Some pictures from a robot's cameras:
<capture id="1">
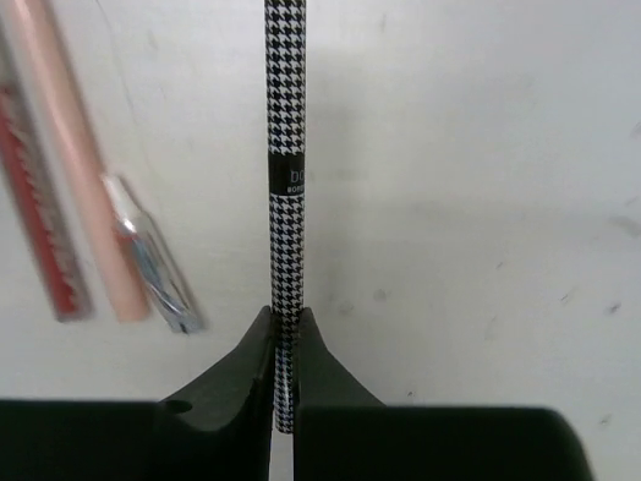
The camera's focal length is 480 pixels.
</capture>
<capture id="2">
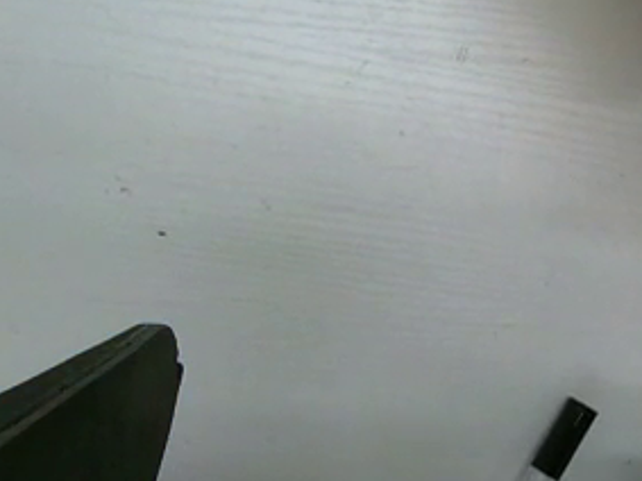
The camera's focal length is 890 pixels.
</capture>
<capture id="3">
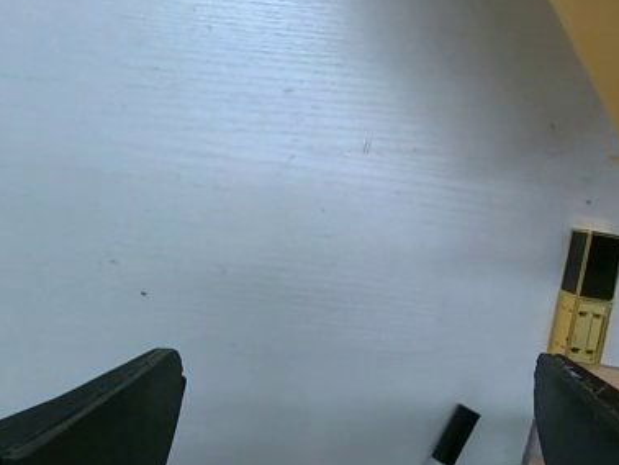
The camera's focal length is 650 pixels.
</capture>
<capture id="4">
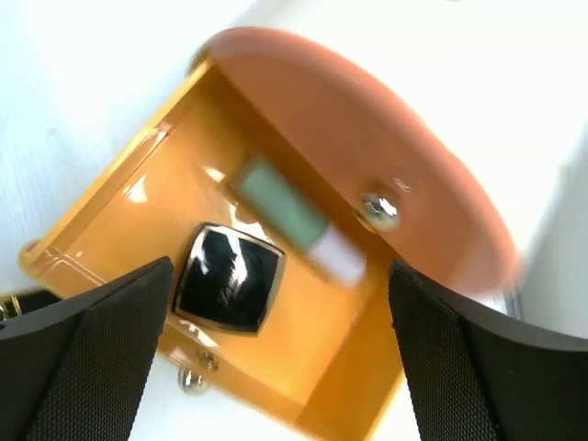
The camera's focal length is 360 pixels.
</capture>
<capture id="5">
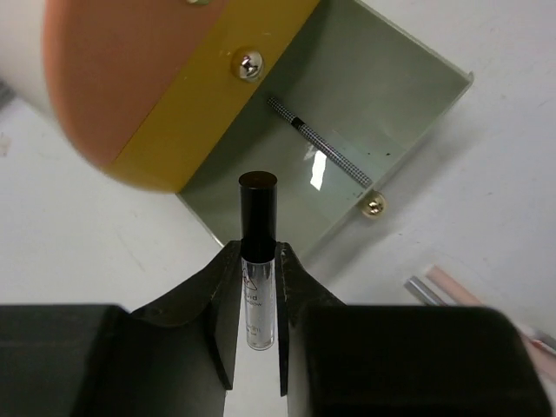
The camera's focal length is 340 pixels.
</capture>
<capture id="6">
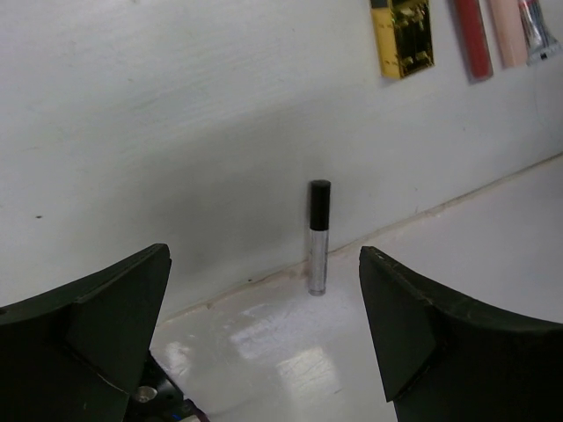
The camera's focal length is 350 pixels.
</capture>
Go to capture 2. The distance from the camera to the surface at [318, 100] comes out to 355 mm.
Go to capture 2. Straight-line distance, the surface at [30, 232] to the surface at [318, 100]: 122 mm.
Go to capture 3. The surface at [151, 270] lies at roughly 340 mm from the camera.
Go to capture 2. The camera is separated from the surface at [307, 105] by 355 mm.
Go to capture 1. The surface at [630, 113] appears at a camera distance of 182 mm.
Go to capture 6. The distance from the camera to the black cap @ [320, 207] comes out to 237 mm.
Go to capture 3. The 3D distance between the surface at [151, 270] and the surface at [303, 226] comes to 81 mm.
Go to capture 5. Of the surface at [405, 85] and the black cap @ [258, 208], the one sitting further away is the surface at [405, 85].
